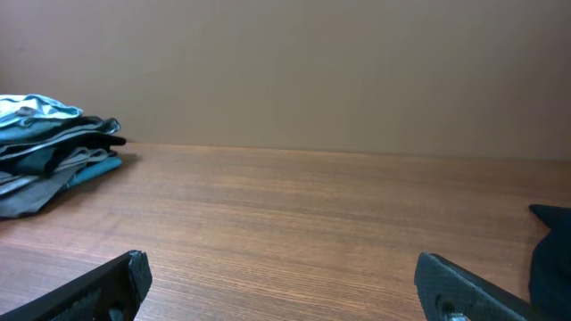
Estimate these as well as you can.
Prompt: Need the farther of the surface at (384, 70) and the surface at (43, 68) from the camera.
[A] the surface at (384, 70) [B] the surface at (43, 68)
Response: B

Prompt: Need the farther of the surface at (433, 294) and the surface at (530, 131) from the camera.
[A] the surface at (433, 294) [B] the surface at (530, 131)
Response: B

Prompt: How far does the surface at (131, 191) lie from the point of view of this shot?
[A] 20.7 in [B] 37.3 in [C] 67.4 in
Response: A

